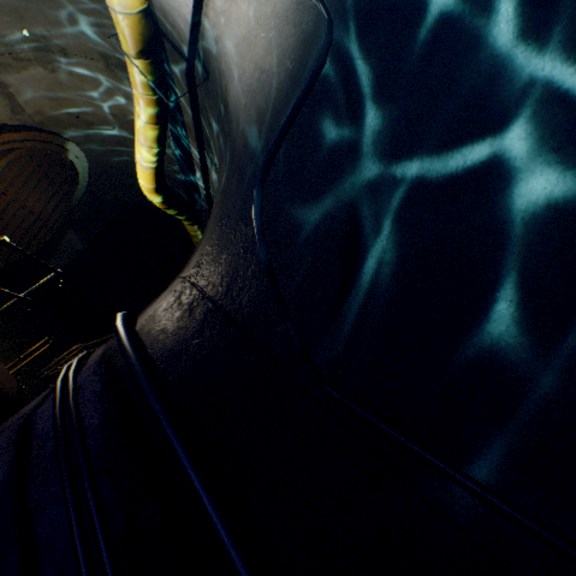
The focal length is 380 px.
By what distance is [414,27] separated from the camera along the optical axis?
68.4 inches

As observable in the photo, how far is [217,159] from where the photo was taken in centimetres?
530

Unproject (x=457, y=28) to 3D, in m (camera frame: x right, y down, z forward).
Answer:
(0.70, -1.06, 1.56)

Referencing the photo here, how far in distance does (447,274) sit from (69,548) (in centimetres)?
213

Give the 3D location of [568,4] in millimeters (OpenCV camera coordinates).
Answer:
(916, -926, 1227)

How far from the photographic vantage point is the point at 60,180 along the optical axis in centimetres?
829

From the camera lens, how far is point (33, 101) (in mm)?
6466

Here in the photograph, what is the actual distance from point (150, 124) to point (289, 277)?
420cm

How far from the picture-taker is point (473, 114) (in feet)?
5.04

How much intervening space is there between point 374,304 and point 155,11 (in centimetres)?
402

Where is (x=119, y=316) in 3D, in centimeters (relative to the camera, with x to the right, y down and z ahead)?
(-138, 24, 325)

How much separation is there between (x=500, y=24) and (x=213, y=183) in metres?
5.70

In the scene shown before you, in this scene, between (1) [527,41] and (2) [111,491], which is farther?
(2) [111,491]

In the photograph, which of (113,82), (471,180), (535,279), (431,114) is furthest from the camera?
(113,82)

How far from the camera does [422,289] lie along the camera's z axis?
1.61 meters

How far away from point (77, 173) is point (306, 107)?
7573 mm

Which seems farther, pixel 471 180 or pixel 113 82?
pixel 113 82

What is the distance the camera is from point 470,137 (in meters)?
1.54

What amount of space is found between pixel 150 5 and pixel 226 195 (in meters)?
2.30

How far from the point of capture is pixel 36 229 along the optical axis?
8.31m

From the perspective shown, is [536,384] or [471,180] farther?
[471,180]

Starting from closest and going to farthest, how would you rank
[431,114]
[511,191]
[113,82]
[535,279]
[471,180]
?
1. [535,279]
2. [511,191]
3. [471,180]
4. [431,114]
5. [113,82]

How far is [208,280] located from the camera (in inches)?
111
